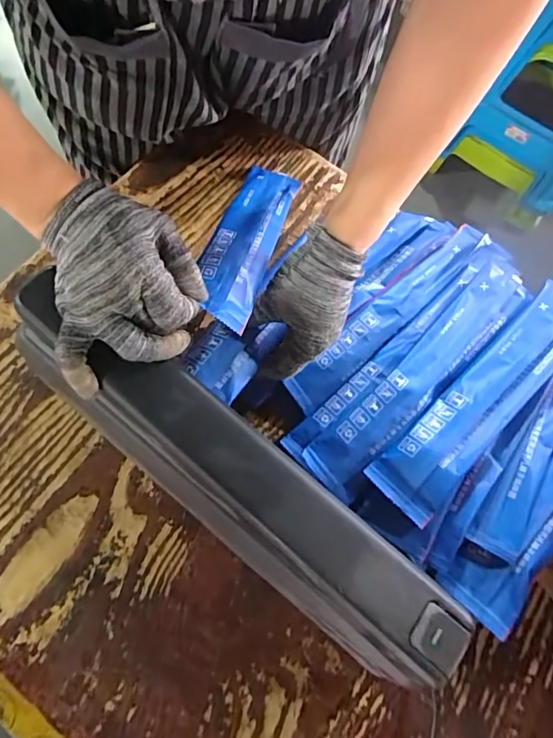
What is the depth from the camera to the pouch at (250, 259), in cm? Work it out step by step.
Edges: (271, 170), (214, 319)
Real size parallel to the image plane ~ 14.9 cm
Apparent size = sqrt((271 - 214)**2 + (319 - 170)**2) = 160 px
Focal length ~ 500 px
Depth = focal length * real size / apparent size = 500 * 14.9 / 160 = 46.6 cm
